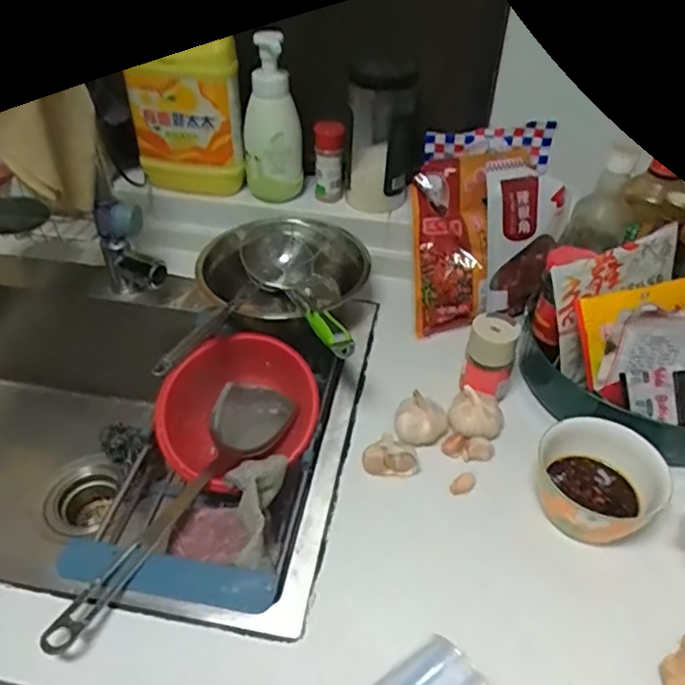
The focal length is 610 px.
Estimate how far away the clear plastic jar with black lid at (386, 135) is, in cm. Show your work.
Endpoints: (383, 58), (374, 214)
Real size ≈ 20.1 cm
Size in pixels = √((383 − 374)² + (214 − 58)²) = 156 px
Depth = focal length × real size / size in pixels = 610 × 20.1 / 156 = 78.6 cm
